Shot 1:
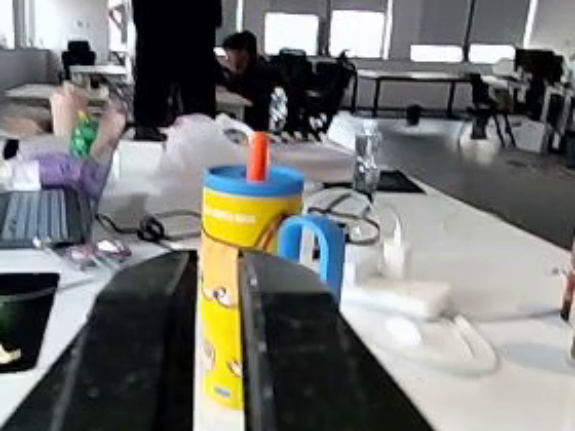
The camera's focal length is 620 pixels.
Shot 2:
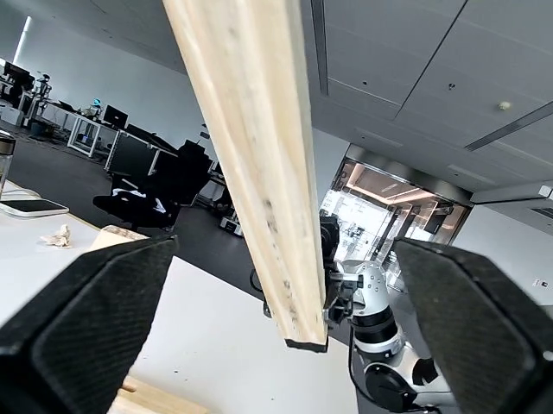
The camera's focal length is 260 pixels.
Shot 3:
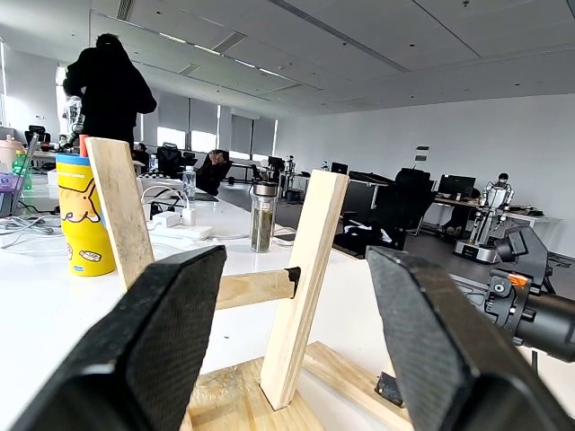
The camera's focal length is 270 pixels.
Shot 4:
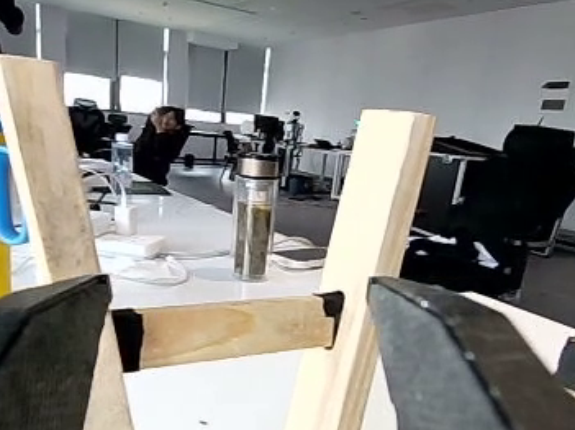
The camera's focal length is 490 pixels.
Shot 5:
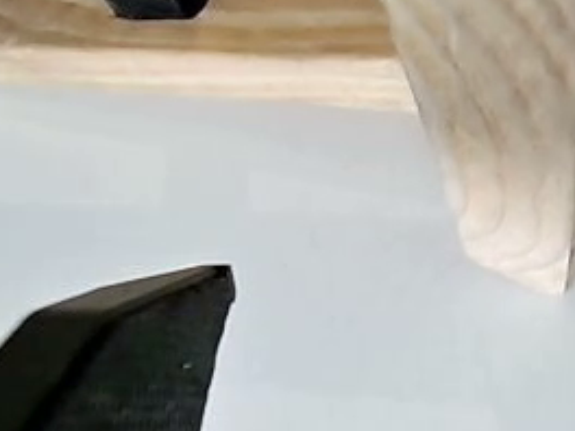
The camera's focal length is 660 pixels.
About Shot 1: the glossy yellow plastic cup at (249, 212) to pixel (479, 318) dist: 399 mm
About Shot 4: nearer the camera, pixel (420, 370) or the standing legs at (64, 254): pixel (420, 370)
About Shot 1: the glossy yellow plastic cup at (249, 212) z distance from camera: 478 mm
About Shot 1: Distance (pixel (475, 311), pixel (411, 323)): 123 mm
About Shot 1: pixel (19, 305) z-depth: 696 mm
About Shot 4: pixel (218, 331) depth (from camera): 207 mm
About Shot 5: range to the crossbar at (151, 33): 211 mm
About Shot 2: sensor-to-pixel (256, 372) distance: 466 mm
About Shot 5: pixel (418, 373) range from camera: 150 mm
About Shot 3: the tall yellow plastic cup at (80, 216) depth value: 455 mm
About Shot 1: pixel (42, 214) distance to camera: 1007 mm
